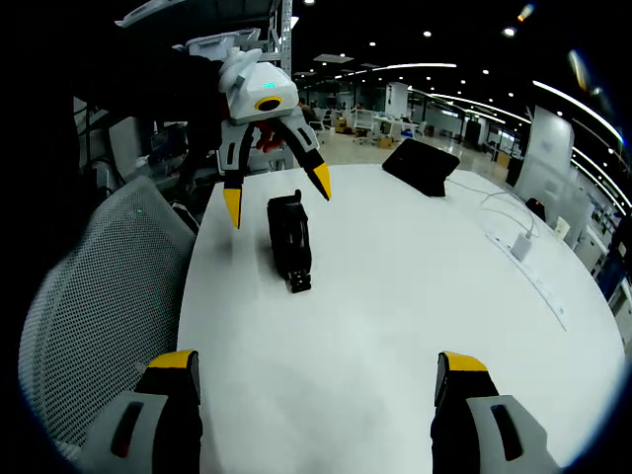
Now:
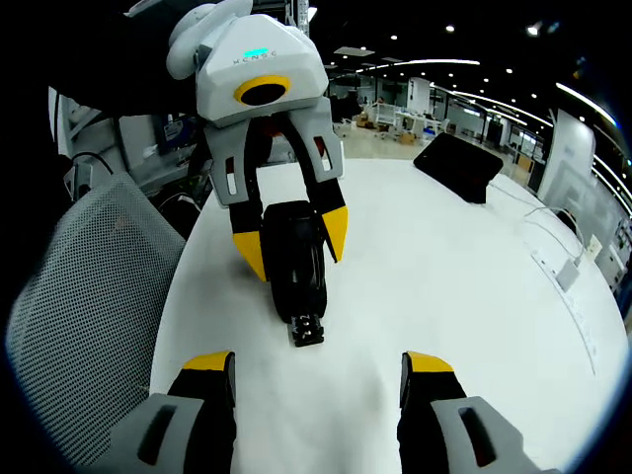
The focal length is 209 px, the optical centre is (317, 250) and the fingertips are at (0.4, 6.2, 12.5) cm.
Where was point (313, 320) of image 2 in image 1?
[303, 273]
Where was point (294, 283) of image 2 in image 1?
[291, 244]
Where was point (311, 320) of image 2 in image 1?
[301, 274]
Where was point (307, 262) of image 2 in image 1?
[299, 229]
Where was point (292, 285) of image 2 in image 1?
[289, 245]
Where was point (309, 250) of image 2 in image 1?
[299, 222]
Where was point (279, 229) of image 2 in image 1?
[279, 210]
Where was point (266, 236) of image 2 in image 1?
[272, 215]
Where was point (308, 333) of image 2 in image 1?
[300, 281]
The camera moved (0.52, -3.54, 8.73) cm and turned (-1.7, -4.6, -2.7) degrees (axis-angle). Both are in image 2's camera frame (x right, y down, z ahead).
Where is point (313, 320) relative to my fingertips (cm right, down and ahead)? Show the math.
In image 1: (303, 273)
Lens distortion: small
With the camera's turn undone = (303, 273) rotated by (1.7, 4.6, 2.7) degrees = (319, 266)
Shift in y = 266 - 320 = -54 px
Pixels from centre = 266 - 250 = 16 px
Depth = (focal length * move down - pixels from centre * move ahead) / shift = (209 * (-3.54) - 16 * 8.73) / (-54) = (-739.86 - 139.68) / (-54) = -879.54 / (-54) = 16.3 cm
Right of the camera ~ -0.4 cm
Down from the camera ~ 5.6 cm
Offset = (right, down, depth) - fingertips = (-0.4, 5.6, 16.3) - (0.4, 6.2, 12.5) = (-0.8, -0.6, 3.8) cm
Would closing now pinch that exact spot? no
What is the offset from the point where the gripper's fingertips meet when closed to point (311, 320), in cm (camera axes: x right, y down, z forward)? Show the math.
In image 1: (301, 274)
Lens distortion: small
With the camera's turn undone = (301, 274) rotated by (1.7, 4.6, 2.7) degrees = (317, 267)
Shift in y = 267 - 320 = -53 px
Pixels from centre = 267 - 250 = 17 px
Depth = (focal length * move down - pixels from centre * move ahead) / shift = (209 * (-3.54) - 17 * 8.73) / (-53) = (-739.86 - 148.41) / (-53) = -888.27 / (-53) = 16.8 cm
Right of the camera ~ -0.5 cm
Down from the camera ~ 5.8 cm
Offset = (right, down, depth) - fingertips = (-0.5, 5.8, 16.8) - (0.4, 6.2, 12.5) = (-0.9, -0.4, 4.3) cm
Would closing now pinch that exact spot? no
